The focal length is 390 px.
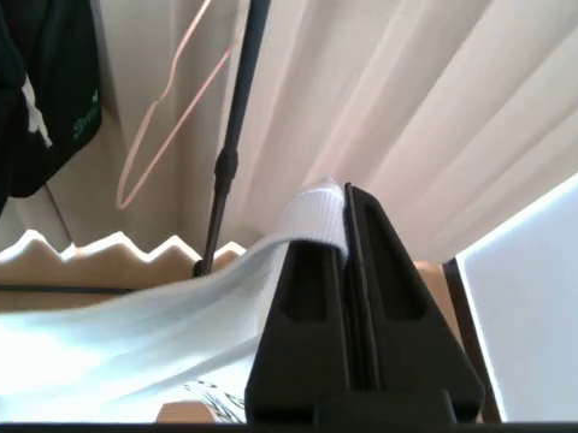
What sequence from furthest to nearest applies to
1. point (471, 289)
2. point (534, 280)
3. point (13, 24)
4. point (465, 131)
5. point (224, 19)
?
point (471, 289), point (534, 280), point (465, 131), point (224, 19), point (13, 24)

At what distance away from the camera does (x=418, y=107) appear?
32.88 inches

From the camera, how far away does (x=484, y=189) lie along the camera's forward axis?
113.7cm

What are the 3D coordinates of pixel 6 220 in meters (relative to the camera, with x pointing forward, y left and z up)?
(1.148, 0.799, -0.012)

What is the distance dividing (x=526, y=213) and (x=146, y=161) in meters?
1.173

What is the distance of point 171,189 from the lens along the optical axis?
44.34 inches

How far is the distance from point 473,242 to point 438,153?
0.636m

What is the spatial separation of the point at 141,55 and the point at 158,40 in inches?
1.74

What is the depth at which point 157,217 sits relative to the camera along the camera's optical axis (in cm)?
121.5

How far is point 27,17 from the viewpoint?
500 mm

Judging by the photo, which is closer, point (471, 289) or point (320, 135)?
point (320, 135)

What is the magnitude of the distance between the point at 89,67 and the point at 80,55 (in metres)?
0.046

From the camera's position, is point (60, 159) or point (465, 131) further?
point (465, 131)

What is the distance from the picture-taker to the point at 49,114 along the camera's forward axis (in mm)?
640

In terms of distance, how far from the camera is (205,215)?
1167 millimetres

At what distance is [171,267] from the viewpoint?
1365 millimetres

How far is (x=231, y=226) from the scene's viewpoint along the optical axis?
4.376 feet

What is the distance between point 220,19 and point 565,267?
3.722 feet

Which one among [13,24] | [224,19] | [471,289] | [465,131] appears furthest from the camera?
[471,289]

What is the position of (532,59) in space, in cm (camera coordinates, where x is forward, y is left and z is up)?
(73.1, -47.4, 30.6)

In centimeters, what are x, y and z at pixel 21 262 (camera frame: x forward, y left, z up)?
(124.8, 82.5, -14.3)

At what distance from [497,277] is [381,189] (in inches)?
24.04

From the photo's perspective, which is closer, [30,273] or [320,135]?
[320,135]
